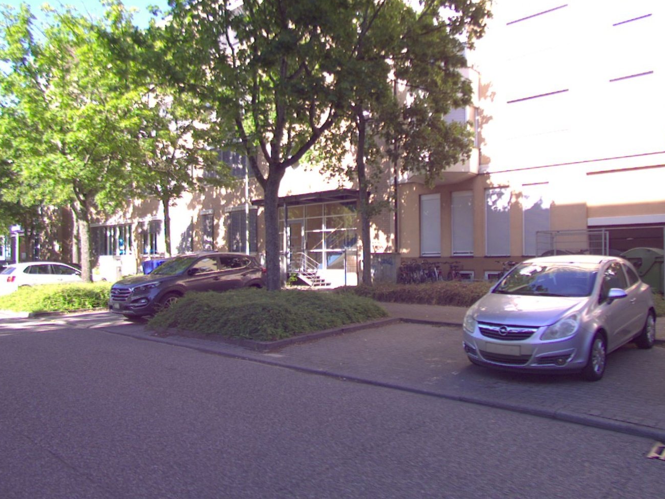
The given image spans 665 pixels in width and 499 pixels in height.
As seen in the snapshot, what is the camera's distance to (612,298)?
6621 millimetres

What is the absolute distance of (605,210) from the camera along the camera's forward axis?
16057mm

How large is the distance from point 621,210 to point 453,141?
5597 millimetres

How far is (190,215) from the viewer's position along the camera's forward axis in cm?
3073

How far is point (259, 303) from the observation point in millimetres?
9487

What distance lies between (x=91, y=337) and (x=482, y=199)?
44.9 ft

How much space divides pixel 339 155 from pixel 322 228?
5552 millimetres

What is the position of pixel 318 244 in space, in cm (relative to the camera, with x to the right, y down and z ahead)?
(-80, -25, 2823)

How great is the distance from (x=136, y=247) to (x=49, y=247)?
14.1 meters

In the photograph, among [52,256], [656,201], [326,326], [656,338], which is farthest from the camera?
[52,256]

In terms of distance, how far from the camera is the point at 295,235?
1059 inches

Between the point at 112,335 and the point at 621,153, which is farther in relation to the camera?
the point at 621,153

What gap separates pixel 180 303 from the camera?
10993 millimetres

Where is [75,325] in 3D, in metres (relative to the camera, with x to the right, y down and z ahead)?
(-6.50, 1.86, 12.77)

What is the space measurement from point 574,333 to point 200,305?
700 centimetres

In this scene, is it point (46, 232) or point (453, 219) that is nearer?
point (453, 219)

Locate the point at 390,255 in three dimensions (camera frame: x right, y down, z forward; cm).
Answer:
(240, 24, 2121)

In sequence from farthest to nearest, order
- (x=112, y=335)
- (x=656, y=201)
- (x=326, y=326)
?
(x=656, y=201), (x=112, y=335), (x=326, y=326)

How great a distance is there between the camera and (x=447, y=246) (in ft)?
63.9

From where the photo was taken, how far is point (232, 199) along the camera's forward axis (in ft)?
92.5

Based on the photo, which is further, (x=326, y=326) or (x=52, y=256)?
(x=52, y=256)

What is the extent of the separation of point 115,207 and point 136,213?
336 inches

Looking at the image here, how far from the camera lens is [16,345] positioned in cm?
947
